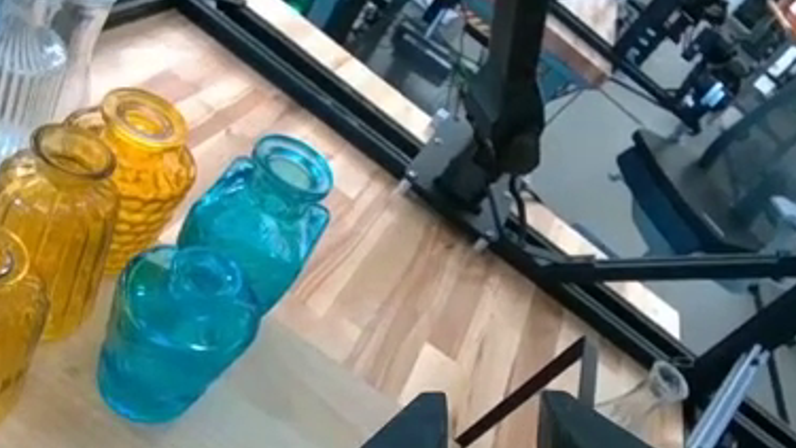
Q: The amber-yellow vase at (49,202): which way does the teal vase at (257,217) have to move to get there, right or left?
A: left
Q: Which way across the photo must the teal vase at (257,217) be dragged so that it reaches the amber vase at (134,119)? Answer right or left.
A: left
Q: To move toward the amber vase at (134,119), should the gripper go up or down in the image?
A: up
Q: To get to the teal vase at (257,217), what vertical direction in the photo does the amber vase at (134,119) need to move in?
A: down
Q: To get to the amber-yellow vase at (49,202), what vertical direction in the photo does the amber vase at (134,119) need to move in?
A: down
